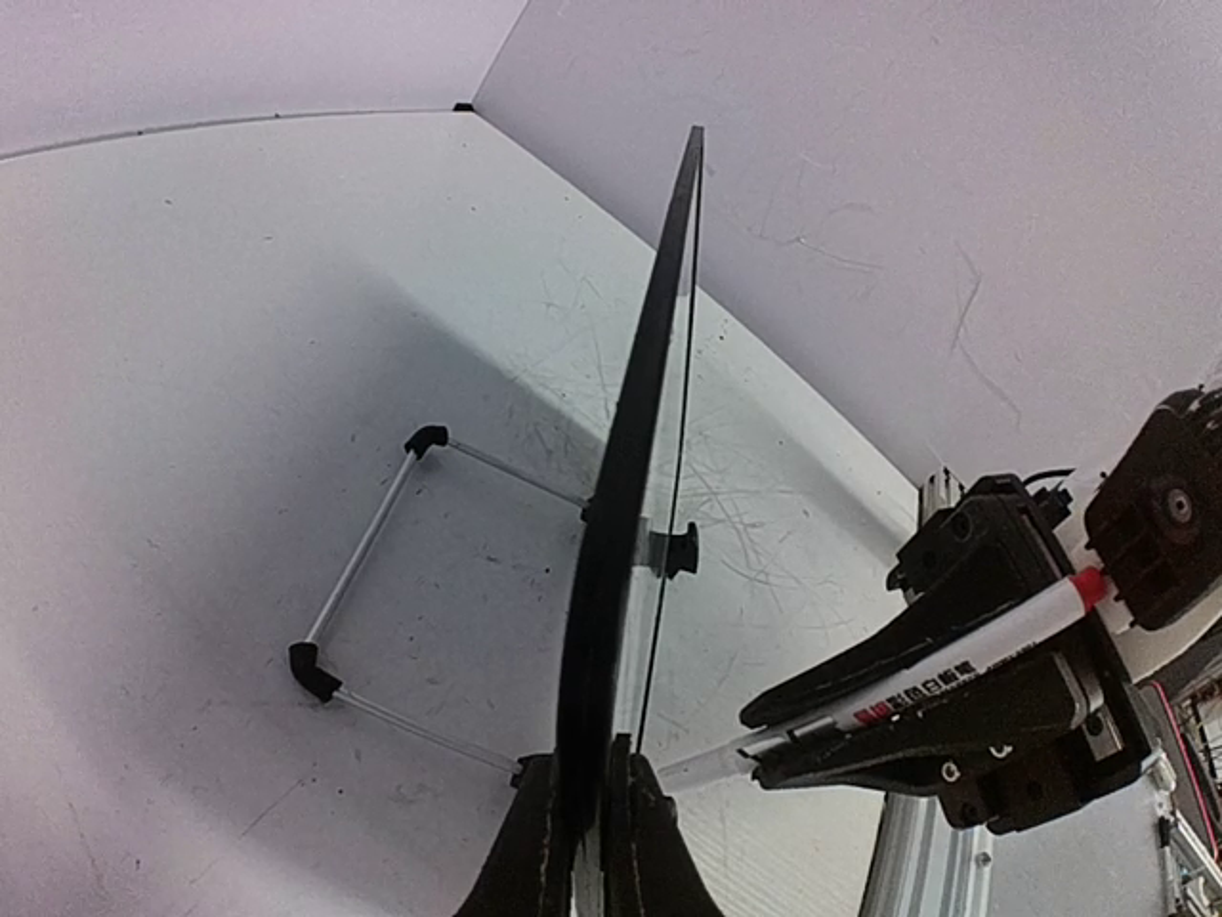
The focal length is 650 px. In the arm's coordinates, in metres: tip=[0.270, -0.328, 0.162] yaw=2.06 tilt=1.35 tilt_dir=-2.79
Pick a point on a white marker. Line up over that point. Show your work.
White marker: pixel (1066, 600)
Spot straight below the gripper: (370, 892)
Gap right in the image ~ 0.100 m
Gap up in the image ~ 0.033 m
Image right, in the arm's axes = (cos(yaw), sin(yaw)) = (cos(2.06), sin(2.06)) = (-0.470, 0.883)
Image up, in the arm's axes = (-sin(yaw), cos(yaw)) = (-0.883, -0.470)
Move = gap right * image right + gap up * image up = 0.100 * (-0.470, 0.883) + 0.033 * (-0.883, -0.470) = (-0.076, 0.073) m
Target = tip + move = (0.270, -0.328) + (-0.076, 0.073) = (0.194, -0.255) m
Length of the move = sqrt((-0.076)**2 + 0.073**2) = 0.105 m
Lined up to begin with (within 0.02 m)? 0.105 >= 0.02, so no
